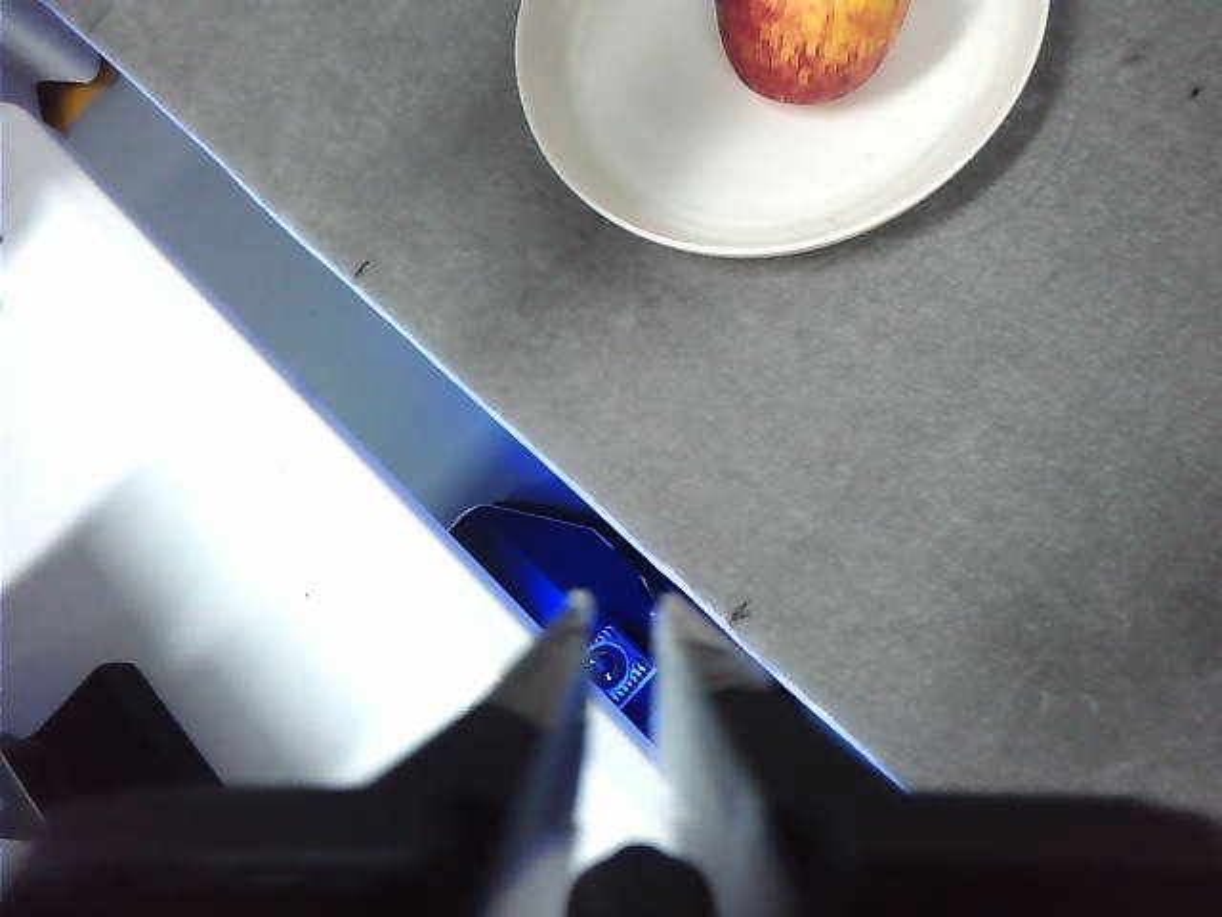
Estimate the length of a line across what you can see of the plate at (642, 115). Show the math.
True size ≈ 17.2 cm
Edges: (531, 128), (995, 128)
Size in pixels = 995 − 531 = 464 px
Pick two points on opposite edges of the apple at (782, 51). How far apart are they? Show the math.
True size ≈ 5.6 cm
Edges: (726, 51), (886, 51)
Size in pixels = 886 − 726 = 160 px
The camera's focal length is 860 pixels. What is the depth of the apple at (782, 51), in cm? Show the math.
Depth = focal length × true size / size in pixels = 860 × 5.6 / 160 = 30.1 cm
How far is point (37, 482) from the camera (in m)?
0.397
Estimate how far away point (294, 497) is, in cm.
36.3
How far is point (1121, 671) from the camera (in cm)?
27.9
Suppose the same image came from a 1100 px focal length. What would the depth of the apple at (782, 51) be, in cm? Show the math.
Depth = focal length × true size / size in pixels = 1100 × 5.6 / 160 = 38.5 cm
